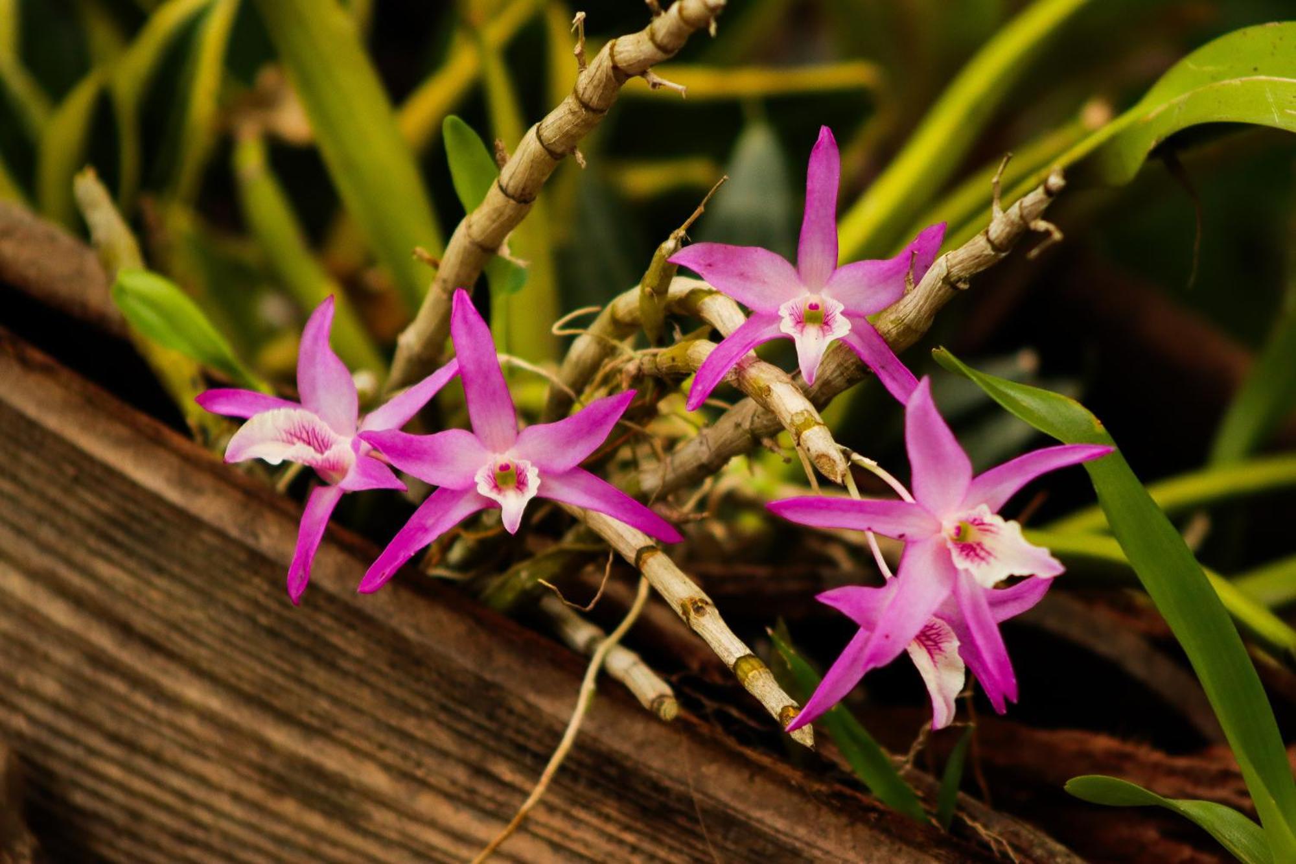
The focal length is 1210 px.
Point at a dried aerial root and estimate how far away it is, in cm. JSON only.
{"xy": [571, 724], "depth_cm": 21.4}
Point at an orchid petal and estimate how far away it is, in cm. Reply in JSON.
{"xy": [859, 515], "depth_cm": 16.9}
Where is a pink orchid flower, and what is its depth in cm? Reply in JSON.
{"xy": [939, 551], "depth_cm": 17.1}
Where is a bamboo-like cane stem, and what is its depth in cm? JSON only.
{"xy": [844, 360], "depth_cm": 19.3}
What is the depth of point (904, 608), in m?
0.17
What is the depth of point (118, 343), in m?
0.28
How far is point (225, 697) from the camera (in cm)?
23.2
